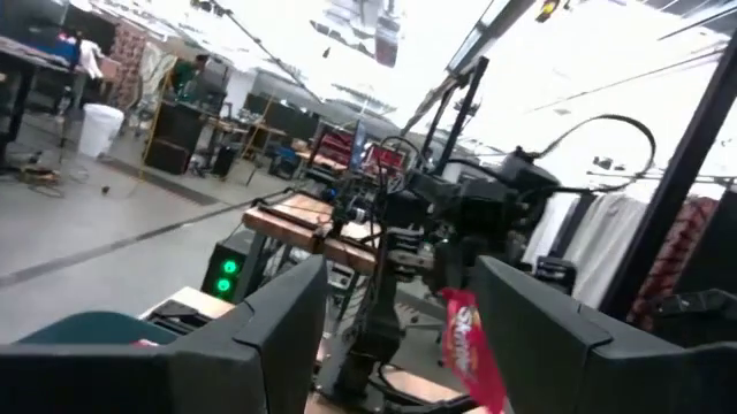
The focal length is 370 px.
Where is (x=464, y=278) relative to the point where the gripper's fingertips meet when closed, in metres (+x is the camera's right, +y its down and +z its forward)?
(0.076, 0.044, 0.234)

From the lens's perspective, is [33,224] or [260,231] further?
[33,224]

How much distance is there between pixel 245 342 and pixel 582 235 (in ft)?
13.601

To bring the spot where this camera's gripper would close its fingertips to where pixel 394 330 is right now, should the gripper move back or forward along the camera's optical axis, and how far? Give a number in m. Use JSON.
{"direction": "forward", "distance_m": 0.530}

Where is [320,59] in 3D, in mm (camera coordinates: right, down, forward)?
(-712, -2144, 5280)

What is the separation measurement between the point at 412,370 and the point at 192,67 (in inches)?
185.24

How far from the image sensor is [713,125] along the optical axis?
57.4 cm

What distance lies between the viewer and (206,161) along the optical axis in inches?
209.79

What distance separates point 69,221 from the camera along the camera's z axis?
2.800m

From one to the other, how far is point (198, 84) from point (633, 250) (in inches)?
217.73

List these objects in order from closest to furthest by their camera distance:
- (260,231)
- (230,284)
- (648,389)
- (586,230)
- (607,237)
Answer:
(648,389) → (260,231) → (230,284) → (607,237) → (586,230)

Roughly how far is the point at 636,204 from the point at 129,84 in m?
5.814

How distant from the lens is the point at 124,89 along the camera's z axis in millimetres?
4774

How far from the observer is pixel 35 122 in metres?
4.330

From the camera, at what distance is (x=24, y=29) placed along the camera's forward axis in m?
3.243

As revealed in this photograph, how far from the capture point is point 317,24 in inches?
202.74

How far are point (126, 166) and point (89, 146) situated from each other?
451 mm

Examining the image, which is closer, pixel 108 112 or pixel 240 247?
pixel 240 247

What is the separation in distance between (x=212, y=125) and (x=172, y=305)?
5.062 meters

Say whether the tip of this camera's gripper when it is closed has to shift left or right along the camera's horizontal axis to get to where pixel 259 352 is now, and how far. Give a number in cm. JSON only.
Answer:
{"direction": "left", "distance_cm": 2.7}

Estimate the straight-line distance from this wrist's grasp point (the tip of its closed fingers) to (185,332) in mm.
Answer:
664

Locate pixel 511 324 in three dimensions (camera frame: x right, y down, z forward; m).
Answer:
(0.032, 0.026, 0.084)

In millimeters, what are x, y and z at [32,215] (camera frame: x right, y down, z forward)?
(-2448, 41, 2670)

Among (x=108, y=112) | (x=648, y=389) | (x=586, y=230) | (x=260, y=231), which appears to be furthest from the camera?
(x=108, y=112)

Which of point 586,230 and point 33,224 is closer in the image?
point 33,224

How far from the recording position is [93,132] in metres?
4.327

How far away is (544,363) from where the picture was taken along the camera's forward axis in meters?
0.073
